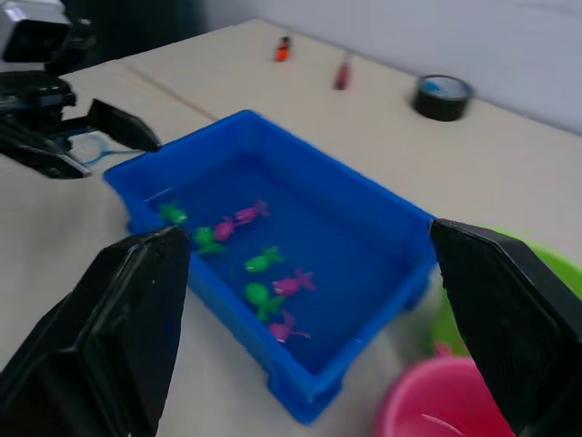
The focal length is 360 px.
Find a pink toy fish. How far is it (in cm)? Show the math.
Position in the image: (285, 287)
Opposite edges: (272, 286), (311, 277)
Apparent size = √((311 − 272)² + (286 − 277)²) = 40 px
Actual size ≈ 3.8 cm
Distance = focal length × actual size / apparent size = 360 × 3.8 / 40 = 34.2 cm
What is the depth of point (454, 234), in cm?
8.6
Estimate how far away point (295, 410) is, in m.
0.261
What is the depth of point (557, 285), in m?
0.062
